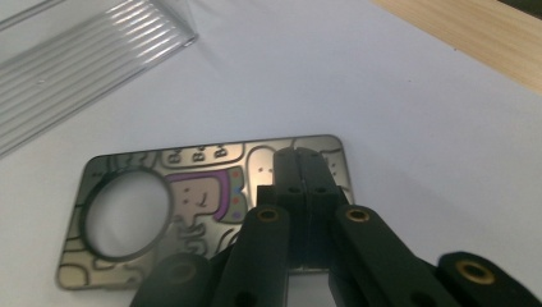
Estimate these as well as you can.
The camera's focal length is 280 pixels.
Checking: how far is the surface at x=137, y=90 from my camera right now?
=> 211 mm
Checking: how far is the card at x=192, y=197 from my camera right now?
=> 156 mm
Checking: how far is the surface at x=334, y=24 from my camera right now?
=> 222 mm
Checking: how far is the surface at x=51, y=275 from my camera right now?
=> 156 mm
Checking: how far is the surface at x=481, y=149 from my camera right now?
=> 166 mm
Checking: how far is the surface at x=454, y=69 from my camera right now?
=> 193 mm
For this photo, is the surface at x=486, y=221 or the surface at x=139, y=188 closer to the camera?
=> the surface at x=486, y=221
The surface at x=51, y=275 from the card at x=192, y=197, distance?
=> 91 mm
